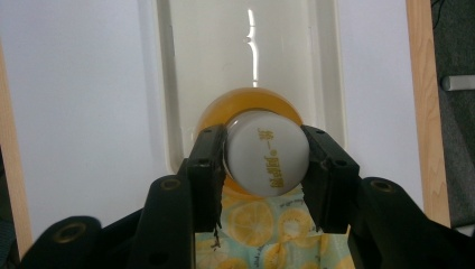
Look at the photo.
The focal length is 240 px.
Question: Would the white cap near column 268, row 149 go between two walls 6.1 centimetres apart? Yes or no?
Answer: yes

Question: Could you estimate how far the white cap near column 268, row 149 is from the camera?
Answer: around 8.8 centimetres

